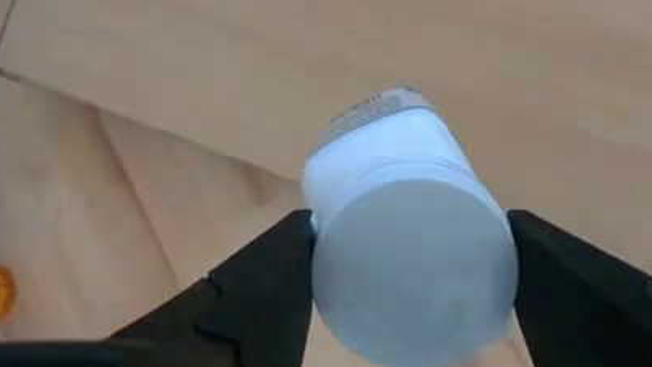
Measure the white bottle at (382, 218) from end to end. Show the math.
True span ≈ 5.7 cm
Endpoints: (326, 133), (472, 354)
Span in the image = sqrt((472 - 326)^2 + (354 - 133)^2) = 265 px
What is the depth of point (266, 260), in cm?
8.0
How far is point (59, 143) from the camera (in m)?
0.369
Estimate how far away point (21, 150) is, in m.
0.376
